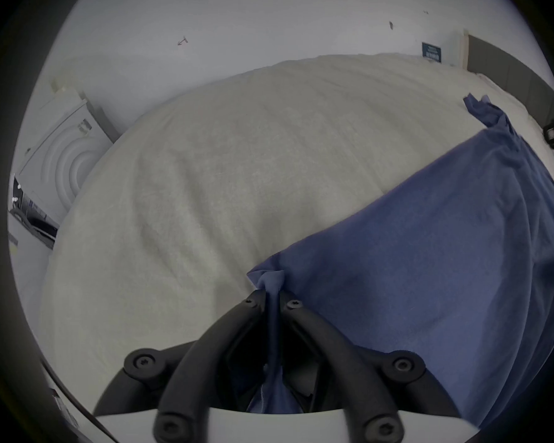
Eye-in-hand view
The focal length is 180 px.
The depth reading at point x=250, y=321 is 74 millimetres.
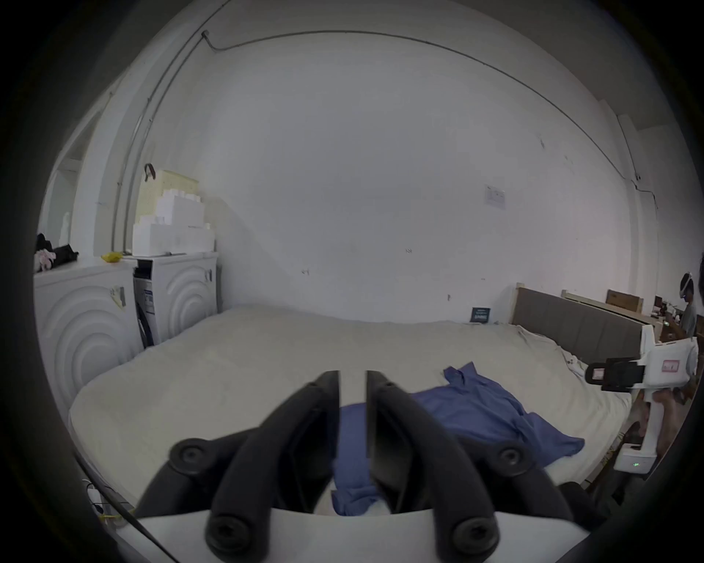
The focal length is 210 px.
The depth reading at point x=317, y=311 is 1345 millimetres.
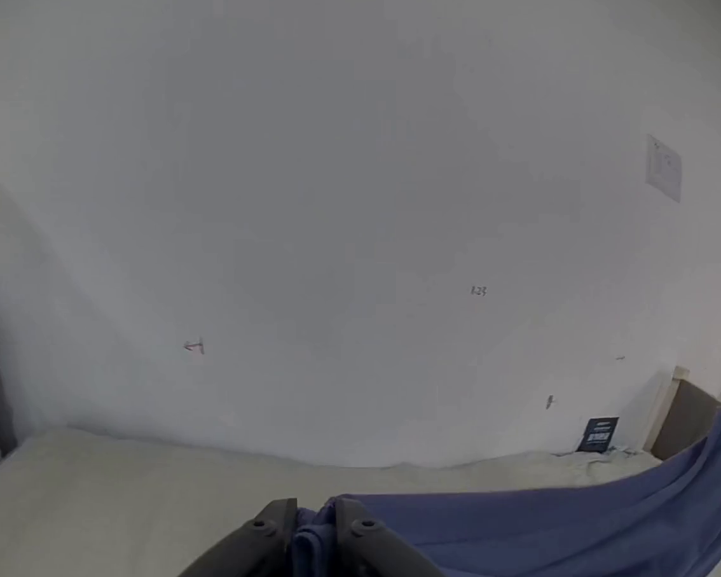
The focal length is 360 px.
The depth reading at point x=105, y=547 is 390 millimetres.
